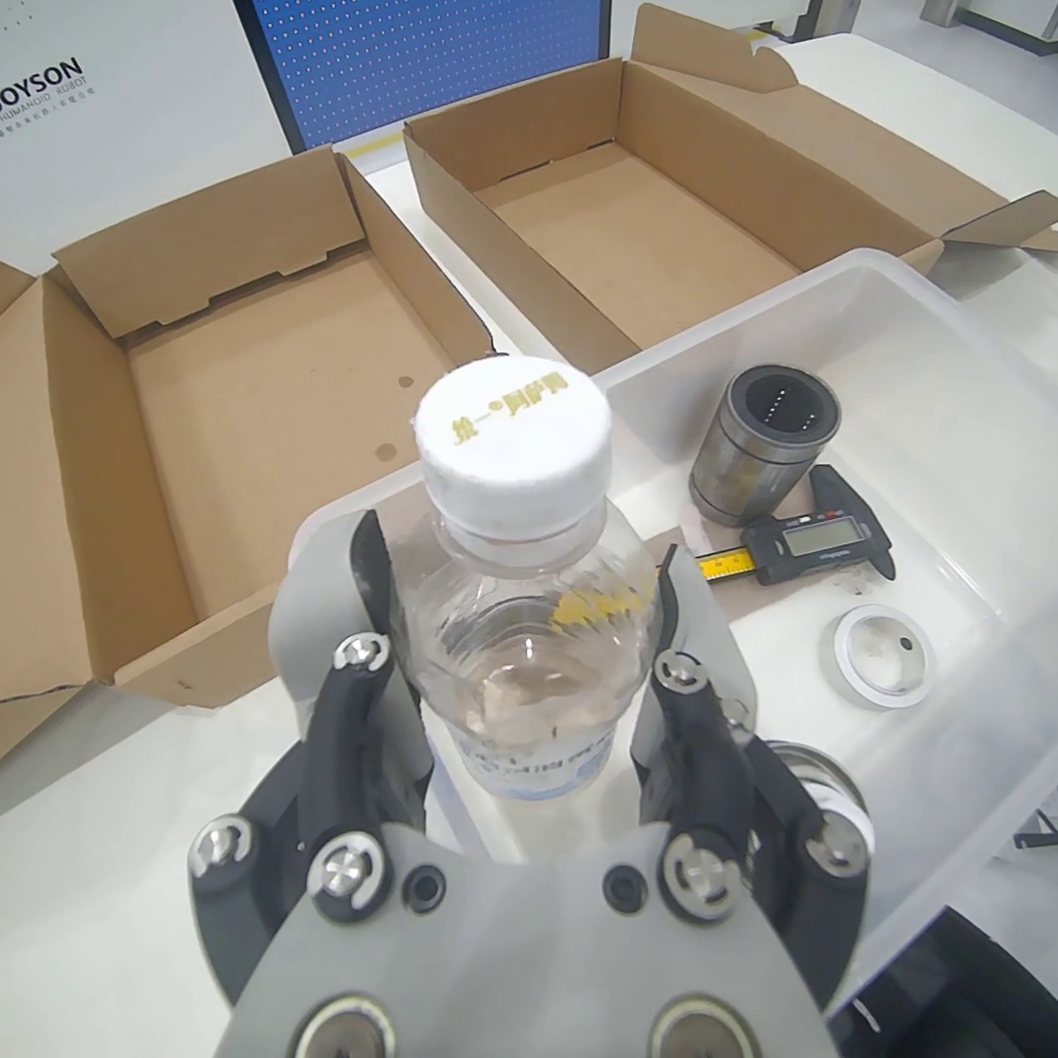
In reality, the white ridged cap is 1.3 inches wide.
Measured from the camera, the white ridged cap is 3.2 inches away.
